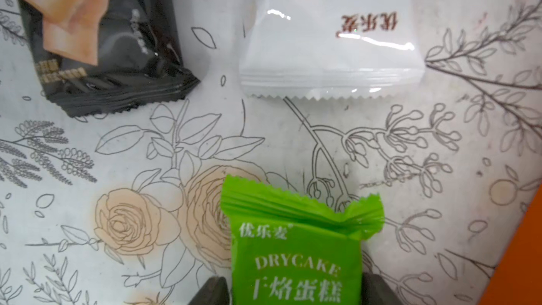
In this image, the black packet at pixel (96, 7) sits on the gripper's left.
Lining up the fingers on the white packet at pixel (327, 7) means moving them 10 millimetres to the right and 86 millimetres up.
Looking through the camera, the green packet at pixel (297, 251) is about 82 millimetres away.
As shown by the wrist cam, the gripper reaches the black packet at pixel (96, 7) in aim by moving up.
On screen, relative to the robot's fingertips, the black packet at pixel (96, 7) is higher.
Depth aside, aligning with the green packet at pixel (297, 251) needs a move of 2 millimetres to the right and 22 millimetres up.
